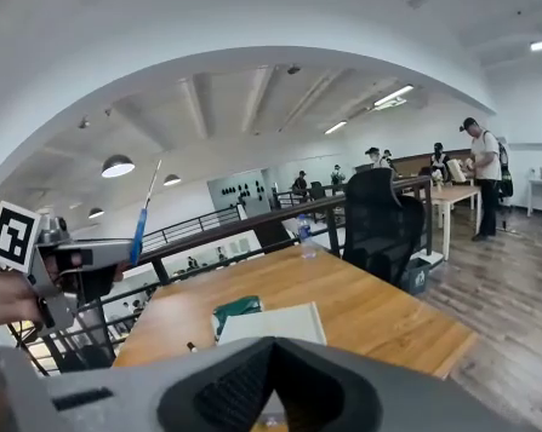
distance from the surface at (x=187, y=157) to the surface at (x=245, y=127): 2.07 meters.
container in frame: Yes.
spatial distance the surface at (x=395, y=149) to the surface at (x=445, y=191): 3.78 meters.
